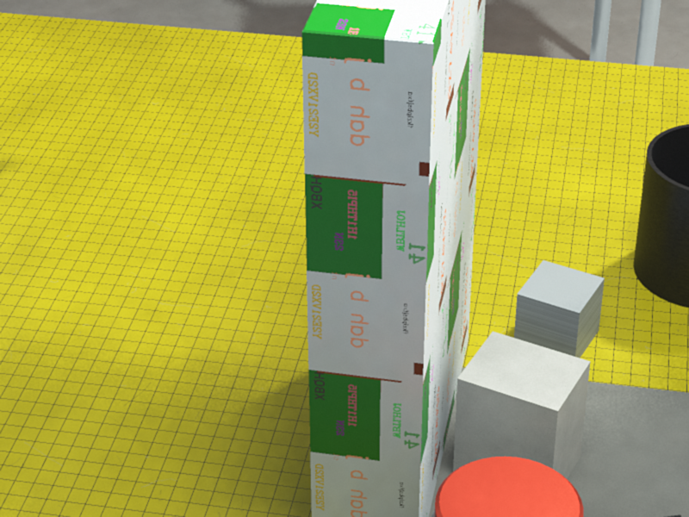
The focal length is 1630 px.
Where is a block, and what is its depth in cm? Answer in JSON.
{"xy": [521, 405], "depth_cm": 86.5}
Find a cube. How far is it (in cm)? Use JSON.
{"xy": [559, 308], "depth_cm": 98.4}
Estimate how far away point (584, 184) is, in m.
1.172
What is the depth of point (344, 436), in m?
0.816
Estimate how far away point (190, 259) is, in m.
1.097
